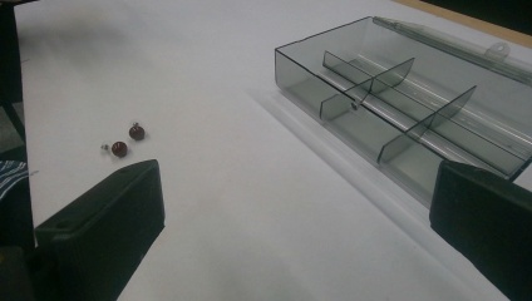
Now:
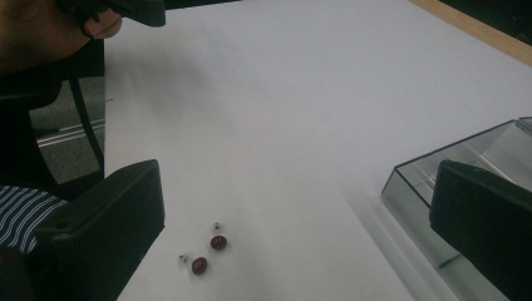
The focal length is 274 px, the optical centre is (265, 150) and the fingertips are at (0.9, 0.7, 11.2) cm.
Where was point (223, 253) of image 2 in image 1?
[142, 142]
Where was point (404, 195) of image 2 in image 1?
[295, 75]
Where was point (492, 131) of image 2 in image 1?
[355, 24]
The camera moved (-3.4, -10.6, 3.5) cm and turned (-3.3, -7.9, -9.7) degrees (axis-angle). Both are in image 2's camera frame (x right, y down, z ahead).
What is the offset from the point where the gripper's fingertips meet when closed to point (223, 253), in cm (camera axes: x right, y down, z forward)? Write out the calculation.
In image 1: (142, 142)
Lens distortion: small
With the camera's turn undone = (142, 142) rotated by (3.3, 7.9, 9.7) degrees = (189, 110)
Shift in y = 110 - 253 = -143 px
Pixels from centre = 110 - 150 = -40 px
Depth = (focal length * move down - pixels from centre * move ahead) / shift = (274 * (-10.6) - (-40) * 3.5) / (-143) = (-2904.4 - (-140)) / (-143) = -2764.4 / (-143) = 19.3 cm
Right of the camera ~ -2.9 cm
Down from the camera ~ 7.4 cm
Offset = (right, down, depth) - fingertips = (-2.9, 7.4, 19.3) - (0.9, 0.7, 11.2) = (-3.8, 6.7, 8.1) cm
Between the fingers? no
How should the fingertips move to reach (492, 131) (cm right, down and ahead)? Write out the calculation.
In image 1: (355, 24)
Lens distortion: small
With the camera's turn undone = (355, 24) rotated by (3.3, 7.9, 9.7) degrees = (426, 18)
Shift in y = 18 - 131 = -113 px
Pixels from centre = 18 - 150 = -132 px
Depth = (focal length * move down - pixels from centre * move ahead) / shift = (274 * (-10.6) - (-132) * 3.5) / (-113) = (-2904.4 - (-462)) / (-113) = -2442.4 / (-113) = 21.6 cm
Right of the camera ~ 18.1 cm
Down from the camera ~ -1.5 cm
Offset = (right, down, depth) - fingertips = (18.1, -1.5, 21.6) - (0.9, 0.7, 11.2) = (17.2, -2.2, 10.4) cm
Between the fingers? no
